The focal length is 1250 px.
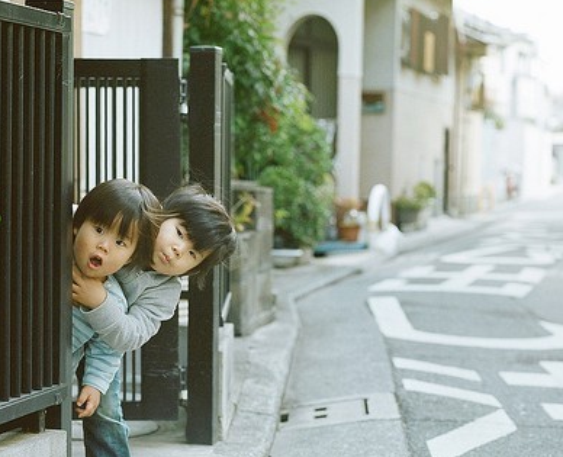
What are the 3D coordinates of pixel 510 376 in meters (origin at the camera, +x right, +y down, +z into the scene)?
(1.65, 1.07, 8.96)

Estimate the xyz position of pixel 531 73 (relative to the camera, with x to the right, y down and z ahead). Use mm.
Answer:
(13556, -8407, 67528)

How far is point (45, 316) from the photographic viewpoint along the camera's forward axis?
4256 mm

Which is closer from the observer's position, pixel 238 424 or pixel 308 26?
pixel 238 424

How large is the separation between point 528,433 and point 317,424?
1.29 meters

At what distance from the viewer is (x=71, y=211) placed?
14.3 ft

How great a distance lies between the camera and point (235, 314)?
33.4ft

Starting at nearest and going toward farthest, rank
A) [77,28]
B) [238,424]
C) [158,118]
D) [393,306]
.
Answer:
[158,118] → [238,424] → [77,28] → [393,306]

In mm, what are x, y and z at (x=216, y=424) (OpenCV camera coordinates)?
(-335, 1017, 6466)

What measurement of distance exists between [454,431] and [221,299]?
5.05 feet

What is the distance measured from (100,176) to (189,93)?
0.59 metres

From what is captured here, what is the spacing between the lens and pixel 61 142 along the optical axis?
4.29 m

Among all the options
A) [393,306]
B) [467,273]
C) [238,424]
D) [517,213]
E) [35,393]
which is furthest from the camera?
[517,213]

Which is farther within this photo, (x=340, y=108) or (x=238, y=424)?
(x=340, y=108)

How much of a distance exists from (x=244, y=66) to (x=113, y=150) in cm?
659

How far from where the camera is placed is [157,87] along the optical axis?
590 centimetres

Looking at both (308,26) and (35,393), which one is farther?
(308,26)

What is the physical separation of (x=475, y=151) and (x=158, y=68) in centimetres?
3299

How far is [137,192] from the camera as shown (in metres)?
4.44

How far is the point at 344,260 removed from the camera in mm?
18511

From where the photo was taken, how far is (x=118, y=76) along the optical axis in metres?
5.81

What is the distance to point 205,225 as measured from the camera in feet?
14.8

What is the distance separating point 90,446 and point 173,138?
5.23 ft
